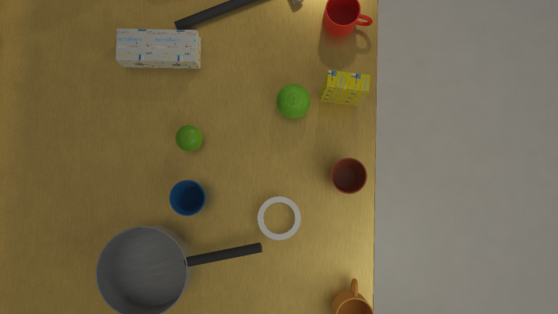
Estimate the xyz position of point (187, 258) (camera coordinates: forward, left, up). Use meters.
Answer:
(1.156, 0.200, -0.223)

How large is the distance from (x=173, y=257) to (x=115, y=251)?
13.5 centimetres

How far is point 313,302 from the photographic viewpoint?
4.138 feet

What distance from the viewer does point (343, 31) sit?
4.144ft

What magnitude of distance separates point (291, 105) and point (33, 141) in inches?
24.89

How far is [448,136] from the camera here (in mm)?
2016

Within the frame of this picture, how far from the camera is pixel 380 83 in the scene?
6.654 feet

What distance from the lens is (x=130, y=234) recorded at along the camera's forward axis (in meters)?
1.27

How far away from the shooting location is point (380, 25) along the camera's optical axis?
2.04 m

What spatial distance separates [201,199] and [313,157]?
11.45 inches

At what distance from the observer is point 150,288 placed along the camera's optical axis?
49.55 inches

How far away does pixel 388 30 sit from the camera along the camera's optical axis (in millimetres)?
2042

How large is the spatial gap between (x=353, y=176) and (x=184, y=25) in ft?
1.81

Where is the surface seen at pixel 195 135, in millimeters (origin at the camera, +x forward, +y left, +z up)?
(1233, 194, 50)
